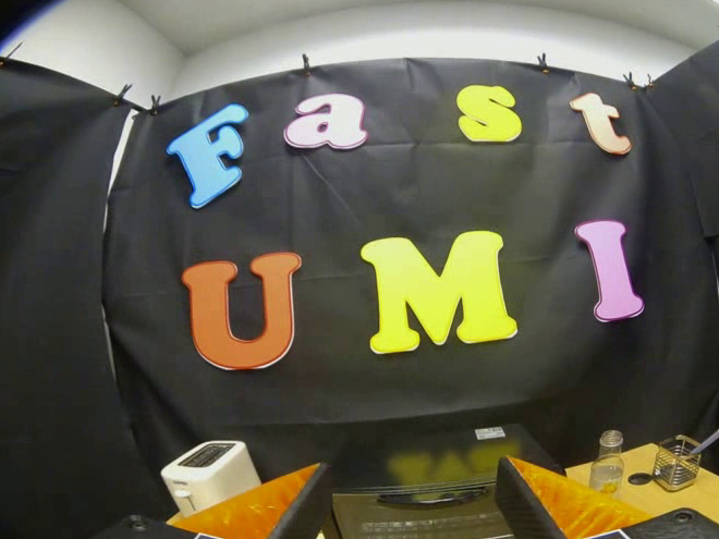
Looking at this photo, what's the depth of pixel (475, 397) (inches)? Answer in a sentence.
Pixel (475, 397) appears at a camera distance of 27.5 in.

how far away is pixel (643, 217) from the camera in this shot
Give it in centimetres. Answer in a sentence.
Pixel (643, 217) sits 72.0 cm from the camera.

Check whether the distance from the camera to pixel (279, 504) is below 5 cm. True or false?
false

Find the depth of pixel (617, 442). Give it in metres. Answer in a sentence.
The z-distance from the camera to pixel (617, 442) is 0.353 m.

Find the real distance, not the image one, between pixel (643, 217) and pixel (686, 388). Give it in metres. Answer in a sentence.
In the real scene, pixel (643, 217) and pixel (686, 388) are separated by 0.587 m, point to point.

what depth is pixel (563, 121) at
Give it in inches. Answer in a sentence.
The distance between the lens and pixel (563, 121) is 32.4 in.

